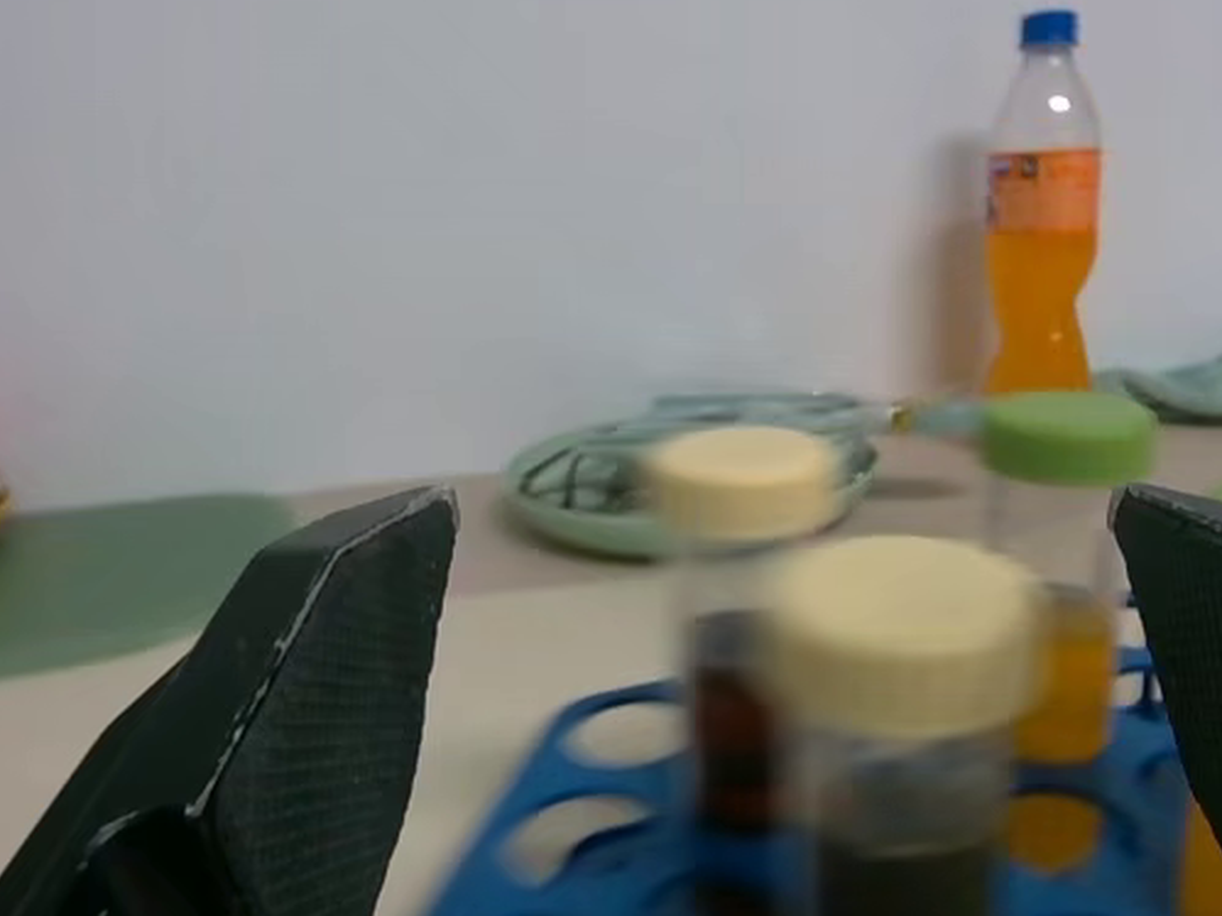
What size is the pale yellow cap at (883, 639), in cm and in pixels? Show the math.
Real size ≈ 3.3 cm
Edge pixels: (770, 639), (1037, 639)
Size in the image = 1037 − 770 = 267 px
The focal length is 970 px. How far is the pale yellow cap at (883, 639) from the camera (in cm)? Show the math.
Distance = focal length × real size ÷ size in the image = 970 × 3.3 ÷ 267 = 12.0 cm
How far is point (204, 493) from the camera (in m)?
0.57
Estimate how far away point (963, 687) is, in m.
0.12
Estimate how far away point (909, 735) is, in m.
0.12
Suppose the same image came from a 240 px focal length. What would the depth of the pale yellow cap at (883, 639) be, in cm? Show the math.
Distance = focal length × real size ÷ size in the image = 240 × 3.3 ÷ 267 = 3.0 cm
